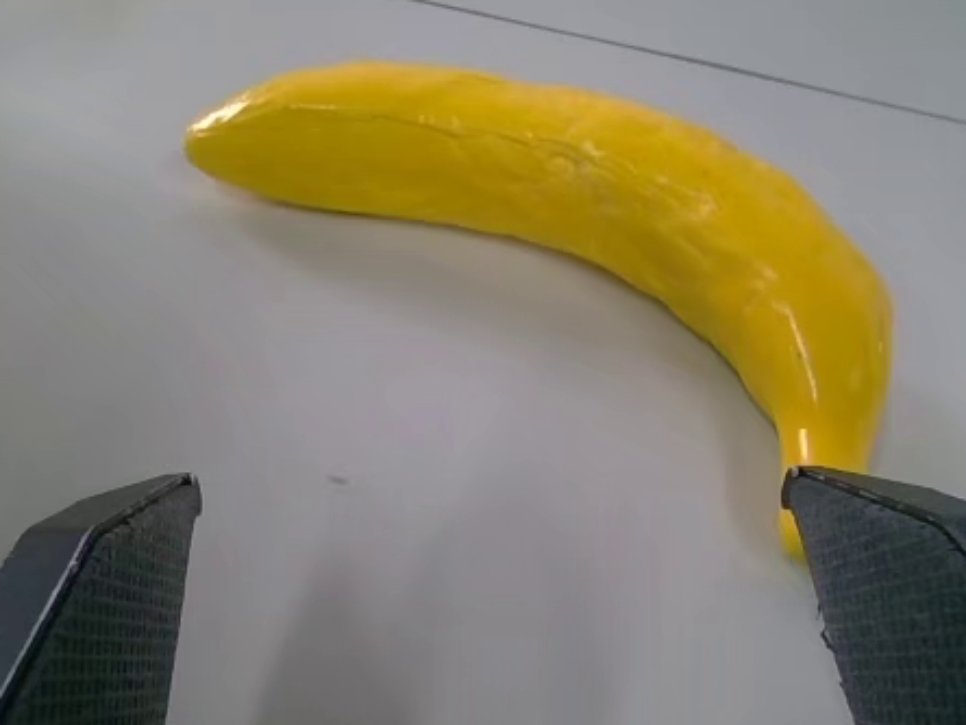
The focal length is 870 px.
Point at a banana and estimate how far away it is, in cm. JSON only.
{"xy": [599, 192], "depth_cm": 16.1}
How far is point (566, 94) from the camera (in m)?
0.166
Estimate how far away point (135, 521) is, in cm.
8.0
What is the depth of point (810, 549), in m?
0.096
